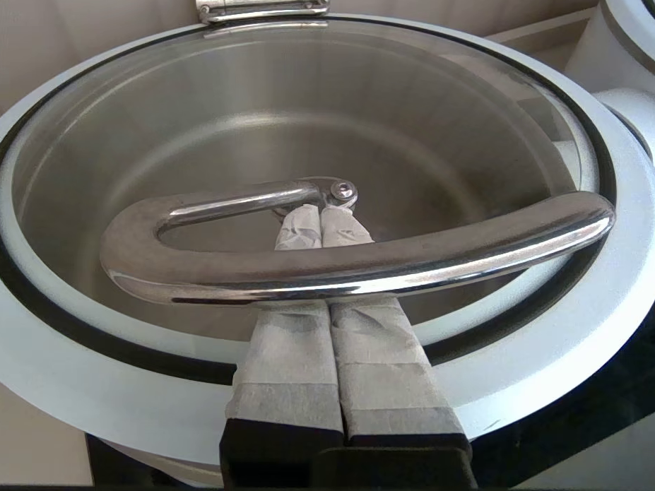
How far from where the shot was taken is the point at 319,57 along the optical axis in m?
0.285

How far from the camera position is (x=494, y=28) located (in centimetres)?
54.3

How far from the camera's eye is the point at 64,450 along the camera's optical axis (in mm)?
259

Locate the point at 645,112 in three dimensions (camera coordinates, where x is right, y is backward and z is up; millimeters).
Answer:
(224, -347, 94)

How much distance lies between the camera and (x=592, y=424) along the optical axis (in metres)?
0.317

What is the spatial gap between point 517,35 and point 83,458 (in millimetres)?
570

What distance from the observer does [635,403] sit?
330mm

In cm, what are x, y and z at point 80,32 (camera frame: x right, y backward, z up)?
(-18.6, -32.6, 16.0)

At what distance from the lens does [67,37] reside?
1.069 feet

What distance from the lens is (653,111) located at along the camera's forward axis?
1.139 feet

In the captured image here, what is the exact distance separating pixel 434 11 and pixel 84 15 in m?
0.344

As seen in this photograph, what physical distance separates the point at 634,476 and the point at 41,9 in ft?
1.646

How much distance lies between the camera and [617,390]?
1.093 ft

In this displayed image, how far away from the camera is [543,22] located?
552 mm

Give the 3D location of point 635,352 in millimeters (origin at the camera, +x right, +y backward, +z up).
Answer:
(220, -350, -77)
